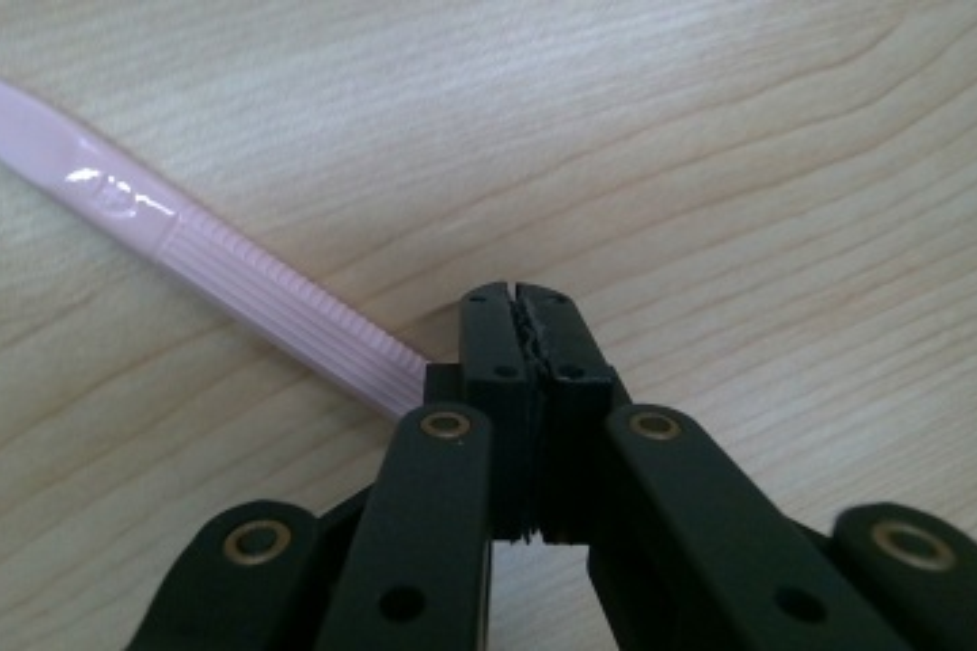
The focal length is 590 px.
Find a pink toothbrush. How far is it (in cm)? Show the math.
Location: (63, 158)
Edges: (126, 242), (165, 183)
Size in pixels = √((165 − 126)² + (242 − 183)²) = 71 px
True size ≈ 1.2 cm
Depth = focal length × true size / size in pixels = 590 × 1.2 / 71 = 10.0 cm
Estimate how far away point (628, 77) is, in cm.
11.0
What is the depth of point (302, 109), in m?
0.10
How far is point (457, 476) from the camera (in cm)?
6.4
